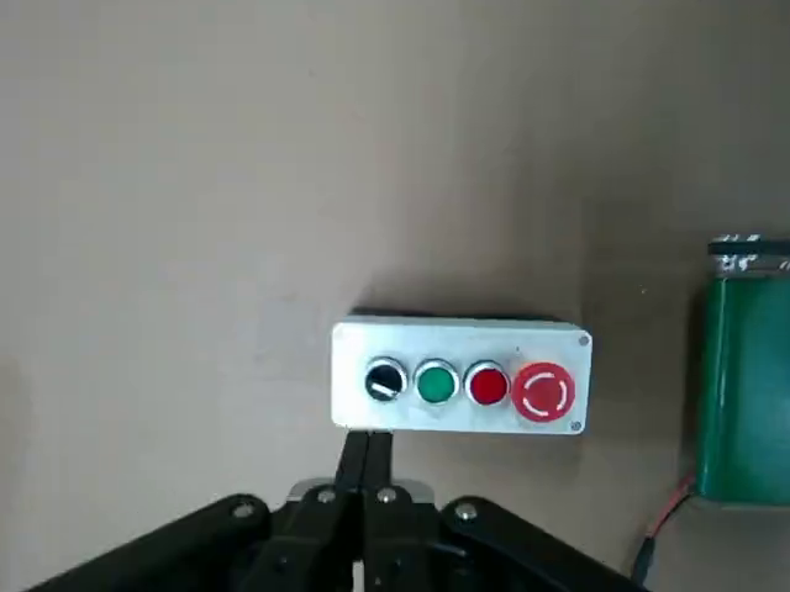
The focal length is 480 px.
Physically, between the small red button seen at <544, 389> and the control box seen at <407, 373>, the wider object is the control box.
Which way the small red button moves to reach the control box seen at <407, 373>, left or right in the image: left.
